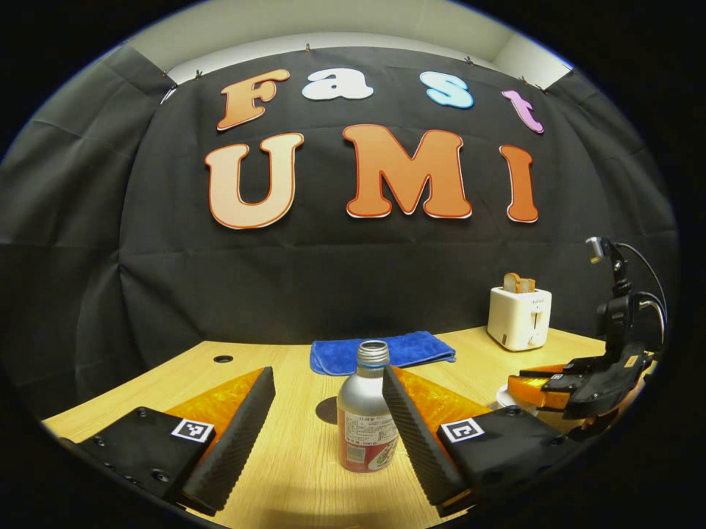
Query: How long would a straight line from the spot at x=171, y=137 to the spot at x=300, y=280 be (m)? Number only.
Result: 0.775
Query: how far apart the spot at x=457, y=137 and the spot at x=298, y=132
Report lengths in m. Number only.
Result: 0.514
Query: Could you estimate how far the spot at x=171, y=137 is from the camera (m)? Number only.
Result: 0.539
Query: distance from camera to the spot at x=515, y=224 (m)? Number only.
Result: 0.645
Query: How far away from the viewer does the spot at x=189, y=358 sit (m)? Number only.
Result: 0.473
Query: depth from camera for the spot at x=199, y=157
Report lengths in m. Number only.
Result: 0.565
